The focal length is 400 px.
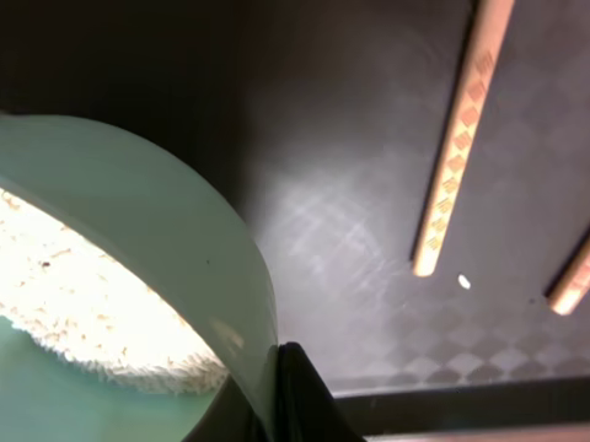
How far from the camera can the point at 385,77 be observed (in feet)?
0.365

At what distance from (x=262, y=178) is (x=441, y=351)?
0.344ft

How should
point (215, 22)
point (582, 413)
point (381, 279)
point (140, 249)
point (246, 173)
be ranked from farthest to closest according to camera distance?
point (582, 413)
point (381, 279)
point (246, 173)
point (215, 22)
point (140, 249)

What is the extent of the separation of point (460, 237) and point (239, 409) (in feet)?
0.328

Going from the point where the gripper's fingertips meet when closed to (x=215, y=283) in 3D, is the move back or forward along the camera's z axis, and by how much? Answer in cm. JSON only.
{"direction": "back", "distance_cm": 2.1}

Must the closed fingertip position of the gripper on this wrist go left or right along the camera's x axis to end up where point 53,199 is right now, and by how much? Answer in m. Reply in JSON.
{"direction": "left", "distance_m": 0.028}

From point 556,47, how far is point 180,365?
5.80 inches

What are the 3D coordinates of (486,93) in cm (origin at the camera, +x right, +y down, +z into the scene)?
(5.3, -3.5, 11.4)

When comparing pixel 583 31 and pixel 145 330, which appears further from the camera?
pixel 145 330

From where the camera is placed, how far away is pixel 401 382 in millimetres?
176

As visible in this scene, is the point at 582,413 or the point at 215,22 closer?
the point at 215,22

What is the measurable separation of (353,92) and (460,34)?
0.030 m

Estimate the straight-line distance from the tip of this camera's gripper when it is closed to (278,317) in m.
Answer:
0.060

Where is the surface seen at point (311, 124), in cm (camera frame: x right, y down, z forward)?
(0.5, -2.8, 11.7)

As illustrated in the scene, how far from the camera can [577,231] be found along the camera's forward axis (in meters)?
0.137

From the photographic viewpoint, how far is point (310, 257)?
0.141 m

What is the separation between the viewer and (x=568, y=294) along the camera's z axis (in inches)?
5.83

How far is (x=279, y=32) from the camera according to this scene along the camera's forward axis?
0.105 metres

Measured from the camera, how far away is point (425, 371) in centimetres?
17.2

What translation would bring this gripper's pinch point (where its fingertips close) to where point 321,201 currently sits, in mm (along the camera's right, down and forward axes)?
(16, -40, 35)

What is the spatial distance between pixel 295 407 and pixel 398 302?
96mm

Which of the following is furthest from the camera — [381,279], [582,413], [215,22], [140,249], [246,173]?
[582,413]

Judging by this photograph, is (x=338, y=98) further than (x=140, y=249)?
Yes

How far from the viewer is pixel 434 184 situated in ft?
0.418

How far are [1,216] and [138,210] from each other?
0.066 meters

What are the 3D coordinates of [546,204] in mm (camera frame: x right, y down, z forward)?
(80, -5, 132)

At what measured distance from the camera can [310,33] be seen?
105 mm
